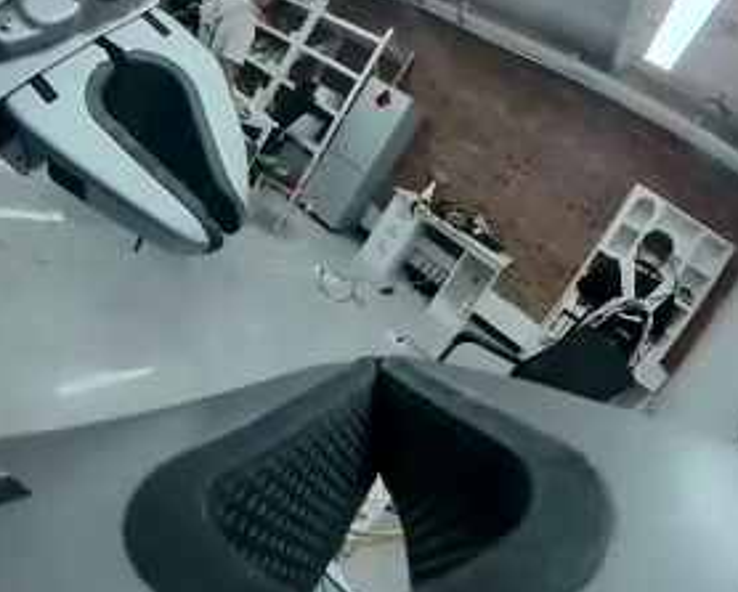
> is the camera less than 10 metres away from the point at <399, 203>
Yes.
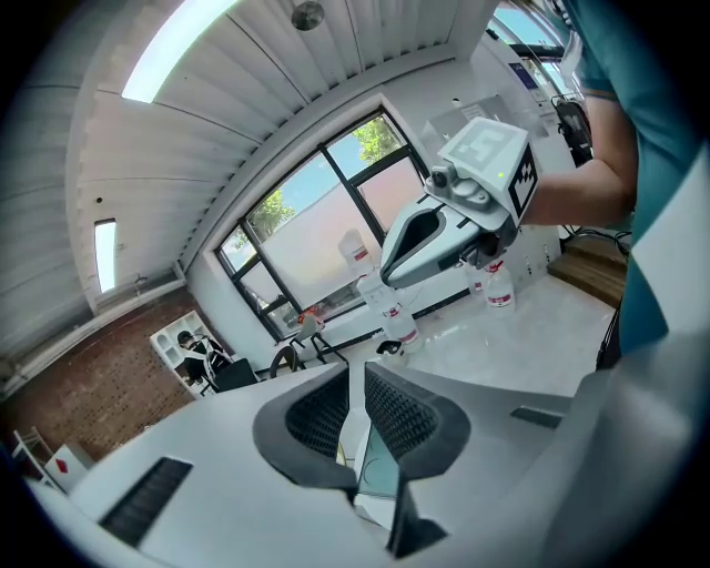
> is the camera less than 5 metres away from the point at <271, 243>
Yes.
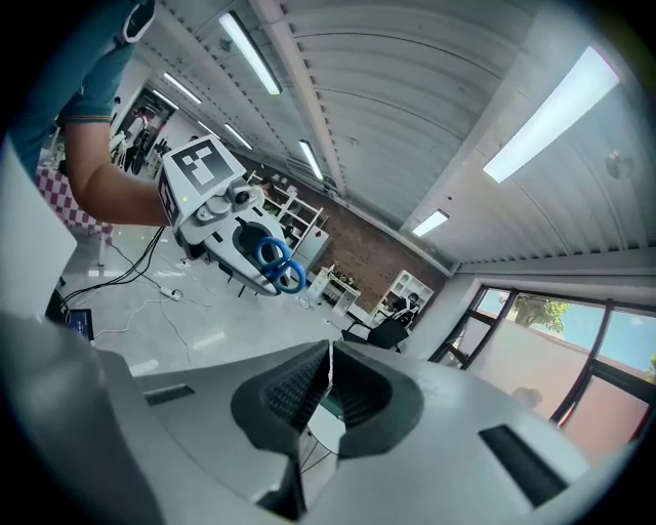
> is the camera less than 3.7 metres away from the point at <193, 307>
Yes.
